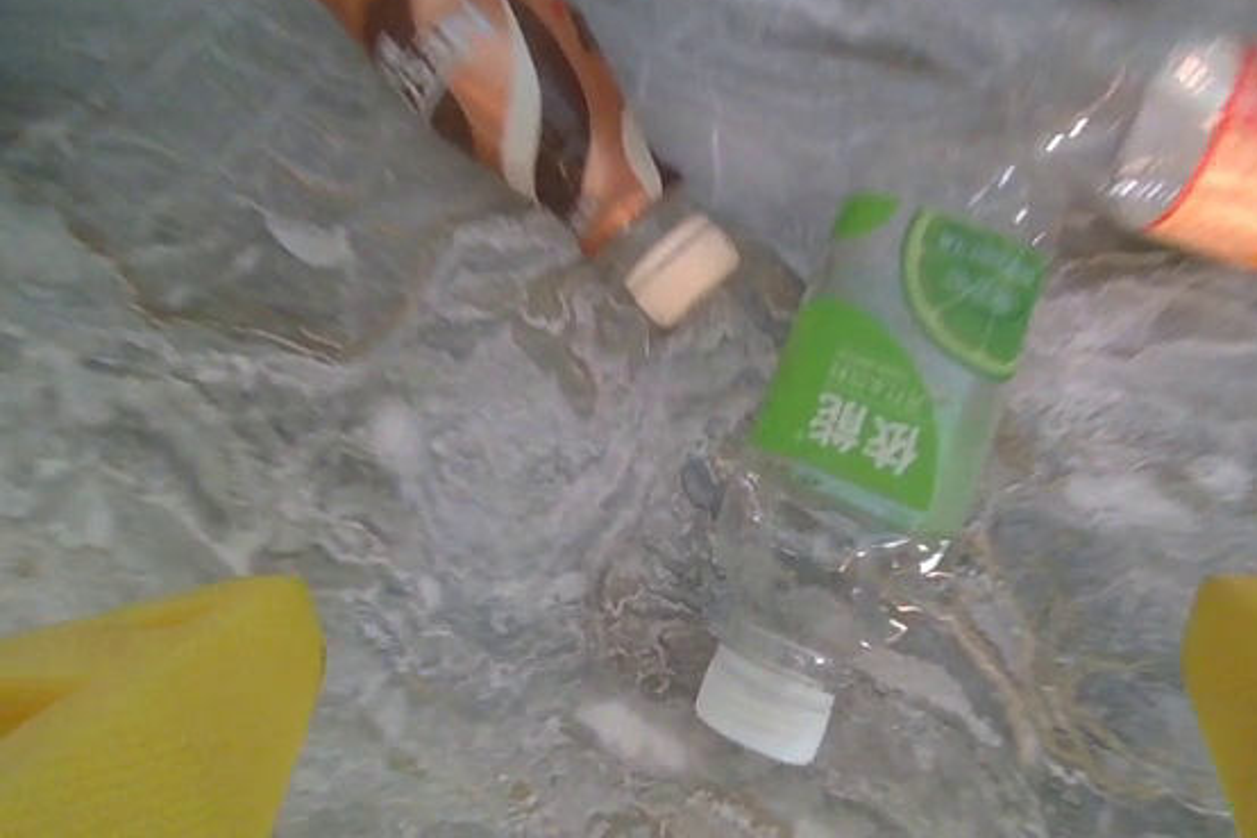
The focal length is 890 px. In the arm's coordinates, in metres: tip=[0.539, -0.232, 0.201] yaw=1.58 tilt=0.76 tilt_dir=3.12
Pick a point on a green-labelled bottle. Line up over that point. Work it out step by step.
Green-labelled bottle: at (895, 373)
Going straight down, the gripper lands at: (734, 600)
Gap right in the picture ≈ 0.038 m
Gap up in the picture ≈ 0.053 m
Picture right, in the arm's axes = (cos(yaw), sin(yaw)) = (cos(1.58), sin(1.58)) = (-0.009, 1.000)
Picture up, in the arm's axes = (-sin(yaw), cos(yaw)) = (-1.000, -0.009)
Move = gap right × picture right + gap up × picture up = 0.038 × (-0.009, 1.000) + 0.053 × (-1.000, -0.009) = (-0.053, 0.038) m
Goal = tip + move = (0.539, -0.232) + (-0.053, 0.038) = (0.486, -0.194) m
Distance to move = √((-0.053)² + 0.038²) = 0.065 m
Already lined up (within 0.02 m)? 0.065 ≥ 0.02, so no
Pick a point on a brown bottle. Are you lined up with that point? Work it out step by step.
Brown bottle: at (491, 44)
Going straight down, the gripper lands at: (734, 600)
Gap right in the picture ≈ -0.066 m
Gap up in the picture ≈ 0.142 m
Picture right, in the arm's axes = (cos(yaw), sin(yaw)) = (cos(1.58), sin(1.58)) = (-0.009, 1.000)
Picture up, in the arm's axes = (-sin(yaw), cos(yaw)) = (-1.000, -0.009)
Move = gap right × picture right + gap up × picture up = -0.066 × (-0.009, 1.000) + 0.142 × (-1.000, -0.009) = (-0.141, -0.067) m
Goal = tip + move = (0.539, -0.232) + (-0.141, -0.067) = (0.398, -0.299) m
Distance to move = √((-0.141)² + (-0.067)²) = 0.156 m
Lined up (within 0.02 m)? 0.156 ≥ 0.02, so no
